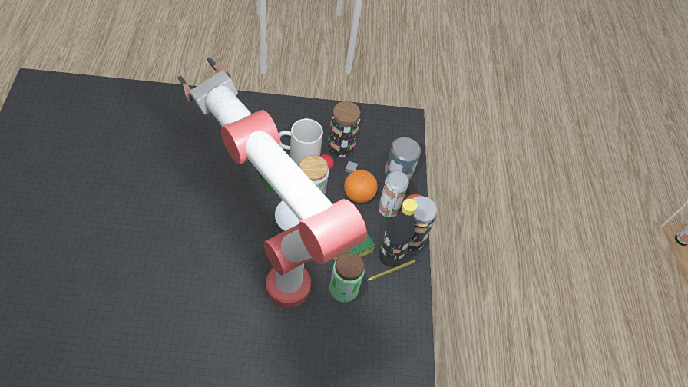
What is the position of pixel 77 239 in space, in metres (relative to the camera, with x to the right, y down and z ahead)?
(-0.608, 0.106, 1.389)

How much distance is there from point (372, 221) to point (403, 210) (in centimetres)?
24.4

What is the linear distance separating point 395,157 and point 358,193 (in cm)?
12.7

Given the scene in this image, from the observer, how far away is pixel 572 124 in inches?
107.34

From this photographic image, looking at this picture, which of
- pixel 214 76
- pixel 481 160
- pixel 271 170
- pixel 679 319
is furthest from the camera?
pixel 481 160

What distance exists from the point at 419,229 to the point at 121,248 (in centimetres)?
68.0

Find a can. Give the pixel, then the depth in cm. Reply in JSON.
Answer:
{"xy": [403, 157], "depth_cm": 147.9}

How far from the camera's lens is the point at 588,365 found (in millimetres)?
2113

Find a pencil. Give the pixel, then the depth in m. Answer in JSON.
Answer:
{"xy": [394, 269], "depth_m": 1.427}

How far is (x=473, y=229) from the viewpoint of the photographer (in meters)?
2.368

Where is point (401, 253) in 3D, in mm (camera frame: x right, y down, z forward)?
(130, 137, 1383)

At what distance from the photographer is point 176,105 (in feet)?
5.354

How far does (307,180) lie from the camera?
1021 millimetres

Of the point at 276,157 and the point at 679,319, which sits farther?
the point at 679,319

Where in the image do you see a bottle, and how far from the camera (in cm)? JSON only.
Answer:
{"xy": [398, 235], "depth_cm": 131.6}

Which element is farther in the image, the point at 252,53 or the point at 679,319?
the point at 252,53

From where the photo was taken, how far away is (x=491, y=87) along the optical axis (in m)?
2.796

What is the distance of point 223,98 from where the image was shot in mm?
1155

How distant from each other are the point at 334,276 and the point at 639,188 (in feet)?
5.911

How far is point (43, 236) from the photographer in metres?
1.386
